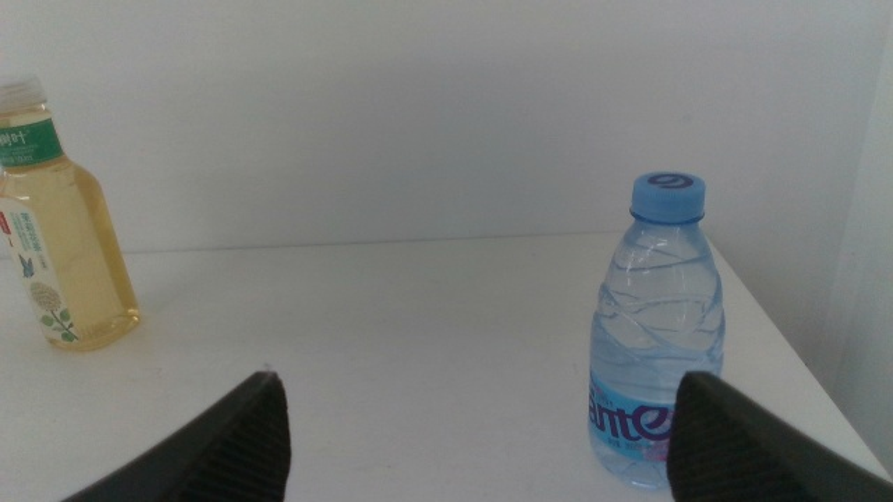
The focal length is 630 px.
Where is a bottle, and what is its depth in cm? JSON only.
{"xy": [659, 320], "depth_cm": 28.9}
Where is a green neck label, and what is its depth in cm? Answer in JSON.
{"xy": [29, 141], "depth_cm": 43.9}
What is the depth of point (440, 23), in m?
0.557
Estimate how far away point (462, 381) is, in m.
0.428
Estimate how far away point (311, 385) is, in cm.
42.6
